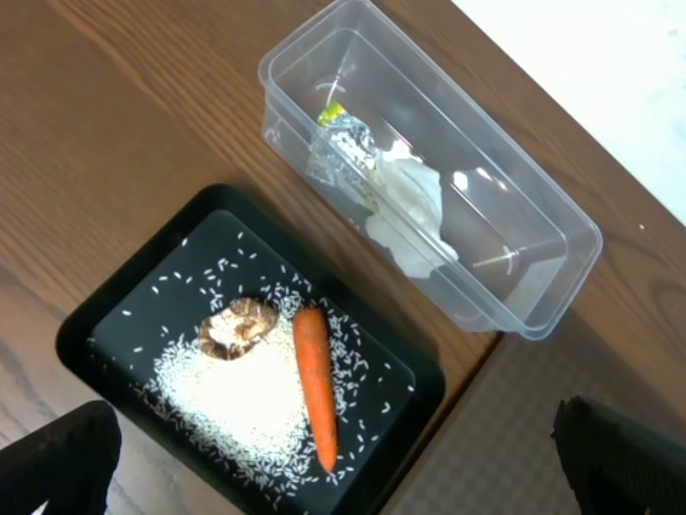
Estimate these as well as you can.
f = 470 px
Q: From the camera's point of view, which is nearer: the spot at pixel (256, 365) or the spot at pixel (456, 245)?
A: spot at pixel (256, 365)
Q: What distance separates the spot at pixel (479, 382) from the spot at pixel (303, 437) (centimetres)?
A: 18.0
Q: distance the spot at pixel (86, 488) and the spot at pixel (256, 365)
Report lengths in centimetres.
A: 31.8
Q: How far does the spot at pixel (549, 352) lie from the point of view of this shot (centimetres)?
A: 48.5
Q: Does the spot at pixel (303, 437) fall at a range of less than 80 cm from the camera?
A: Yes
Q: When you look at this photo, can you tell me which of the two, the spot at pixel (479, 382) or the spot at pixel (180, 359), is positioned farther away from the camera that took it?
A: spot at pixel (479, 382)
